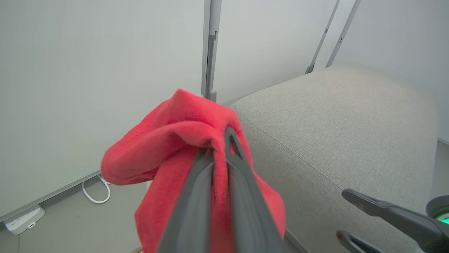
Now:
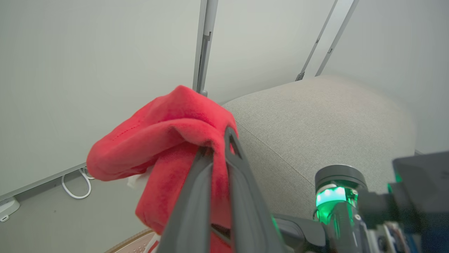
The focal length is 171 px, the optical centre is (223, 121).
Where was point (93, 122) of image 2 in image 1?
[108, 129]
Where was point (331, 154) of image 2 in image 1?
[349, 149]
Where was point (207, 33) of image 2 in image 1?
[213, 33]
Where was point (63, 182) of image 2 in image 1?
[83, 188]
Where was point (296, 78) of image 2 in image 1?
[306, 71]
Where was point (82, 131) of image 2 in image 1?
[99, 138]
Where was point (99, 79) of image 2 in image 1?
[111, 86]
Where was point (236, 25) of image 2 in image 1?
[241, 21]
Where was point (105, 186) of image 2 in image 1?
[123, 190]
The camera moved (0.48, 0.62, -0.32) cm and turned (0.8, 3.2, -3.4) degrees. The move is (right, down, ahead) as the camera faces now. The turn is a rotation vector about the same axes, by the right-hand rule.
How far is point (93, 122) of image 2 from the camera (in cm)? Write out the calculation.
In image 1: (108, 129)
Lens distortion: small
With the camera's turn undone = (108, 129) rotated by (-0.8, -3.2, 3.4) degrees = (93, 124)
Parallax in y = 124 - 122 = 2 px, too small to triangulate
Depth ≈ 54.0 cm
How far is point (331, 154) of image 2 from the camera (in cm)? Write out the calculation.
In image 1: (349, 149)
Lens distortion: small
With the camera's turn undone = (349, 149) rotated by (-0.8, -3.2, 3.4) degrees = (333, 157)
Parallax in y = 157 - 154 = 3 px, too small to triangulate
Depth ≈ 42.1 cm
